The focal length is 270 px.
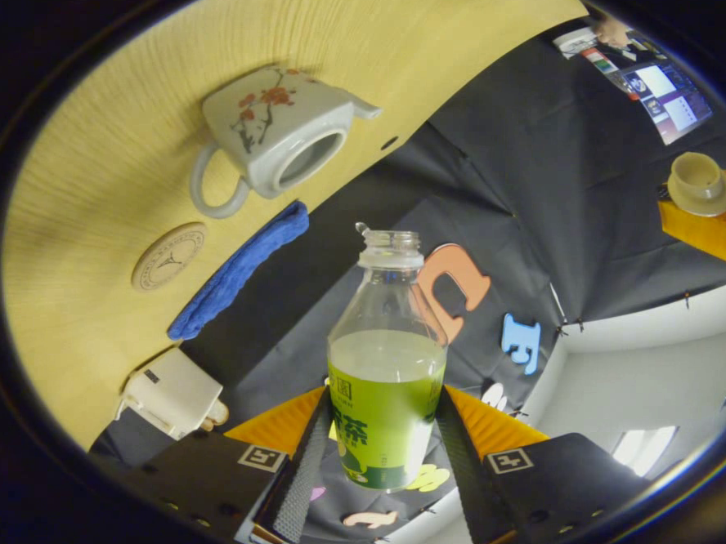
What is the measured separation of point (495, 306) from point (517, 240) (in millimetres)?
405

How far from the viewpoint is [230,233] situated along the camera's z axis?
1.088 ft

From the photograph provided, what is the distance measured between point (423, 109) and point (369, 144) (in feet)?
0.518

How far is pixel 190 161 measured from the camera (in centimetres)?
13.4

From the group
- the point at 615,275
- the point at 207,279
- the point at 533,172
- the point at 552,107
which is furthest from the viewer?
the point at 615,275

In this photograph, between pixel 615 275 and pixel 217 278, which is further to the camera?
pixel 615 275

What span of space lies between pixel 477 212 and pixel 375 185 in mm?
479

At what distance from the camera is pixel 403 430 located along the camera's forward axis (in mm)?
105

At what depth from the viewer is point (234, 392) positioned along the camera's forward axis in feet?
1.759

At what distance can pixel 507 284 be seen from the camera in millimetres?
1027

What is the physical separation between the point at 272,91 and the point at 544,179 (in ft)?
3.136

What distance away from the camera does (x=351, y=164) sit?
21.78 inches

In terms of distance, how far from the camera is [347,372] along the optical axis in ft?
0.353

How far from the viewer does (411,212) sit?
2.751ft

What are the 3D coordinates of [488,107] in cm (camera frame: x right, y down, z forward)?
(36.6, -58.2, 58.5)

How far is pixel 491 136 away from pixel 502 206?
1.475ft

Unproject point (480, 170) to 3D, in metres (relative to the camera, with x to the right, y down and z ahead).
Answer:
(0.449, -0.458, 0.884)

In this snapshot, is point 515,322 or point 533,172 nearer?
point 533,172

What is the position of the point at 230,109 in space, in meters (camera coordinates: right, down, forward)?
(-0.060, -0.080, 0.082)

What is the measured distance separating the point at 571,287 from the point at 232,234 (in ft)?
4.965

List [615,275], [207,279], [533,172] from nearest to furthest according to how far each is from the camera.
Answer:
[207,279], [533,172], [615,275]

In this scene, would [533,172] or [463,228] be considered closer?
[533,172]

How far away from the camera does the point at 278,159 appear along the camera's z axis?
0.312 feet
